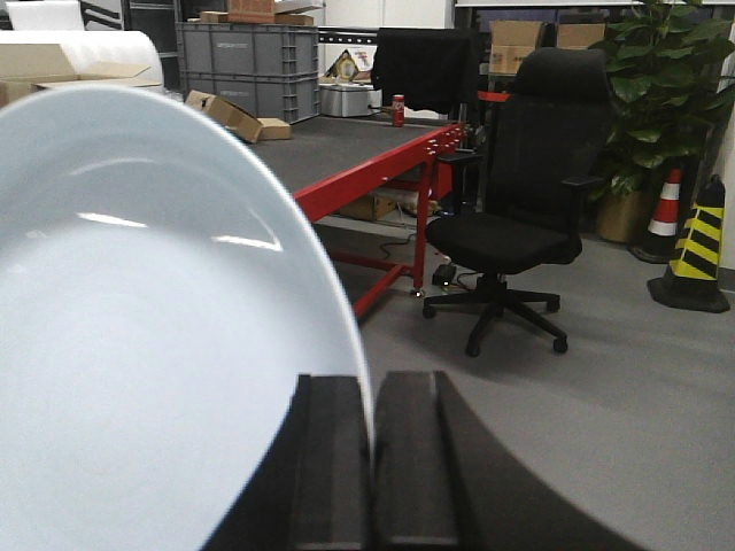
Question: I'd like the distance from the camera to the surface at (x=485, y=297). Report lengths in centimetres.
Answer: About 237.5 cm

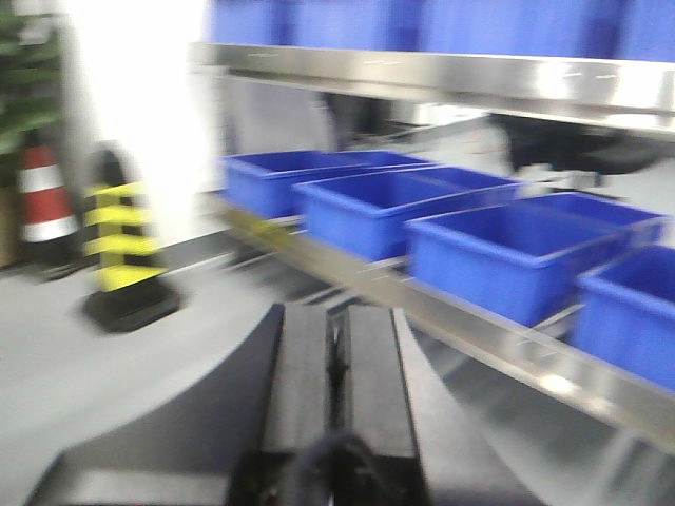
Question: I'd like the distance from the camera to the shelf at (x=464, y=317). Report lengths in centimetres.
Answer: About 118.2 cm

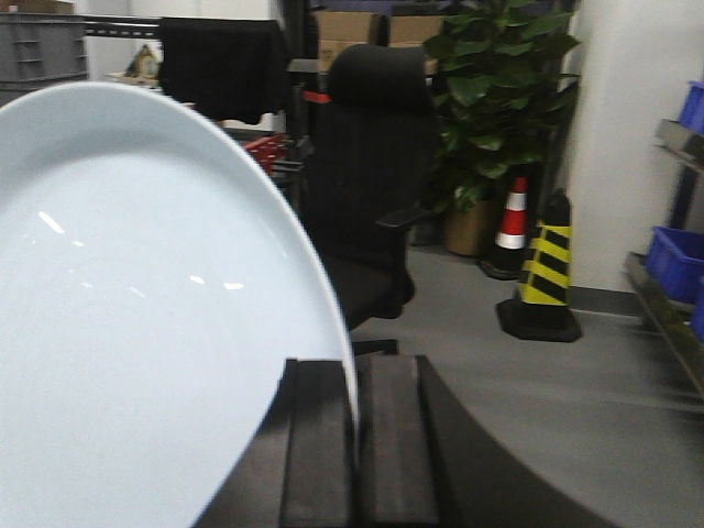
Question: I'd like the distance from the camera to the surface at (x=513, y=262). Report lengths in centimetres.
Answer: About 267.5 cm

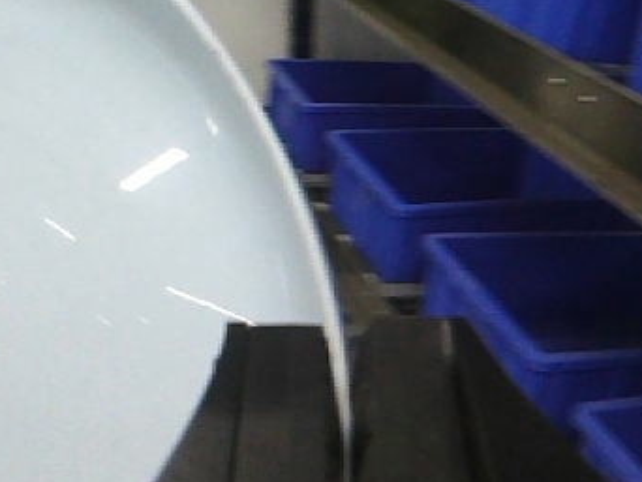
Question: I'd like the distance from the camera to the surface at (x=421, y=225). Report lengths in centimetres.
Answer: About 160.9 cm

